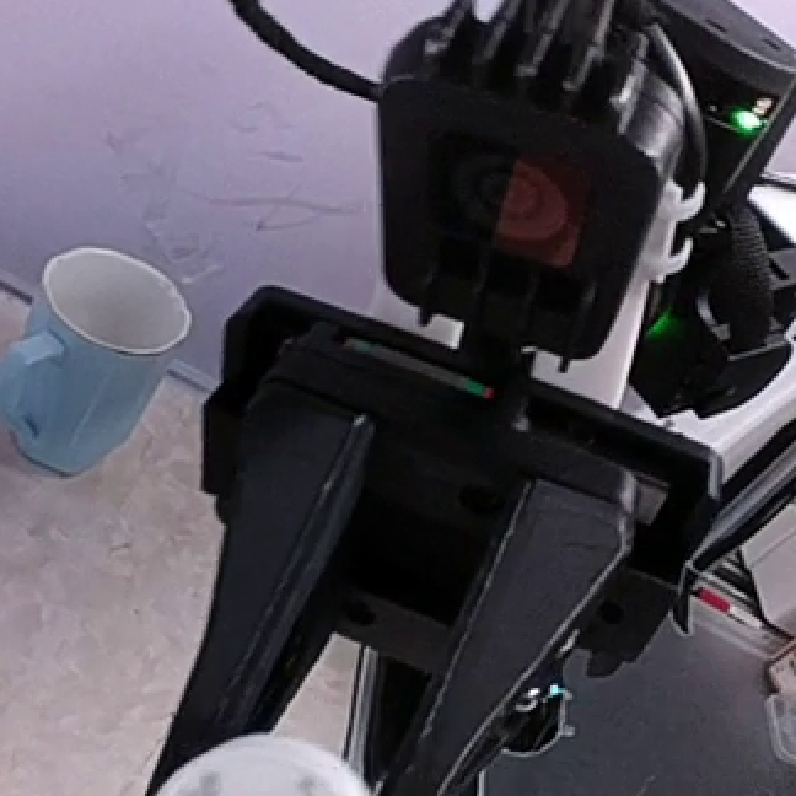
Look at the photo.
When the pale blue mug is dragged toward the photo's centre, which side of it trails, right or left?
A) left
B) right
A
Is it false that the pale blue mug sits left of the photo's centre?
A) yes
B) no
B
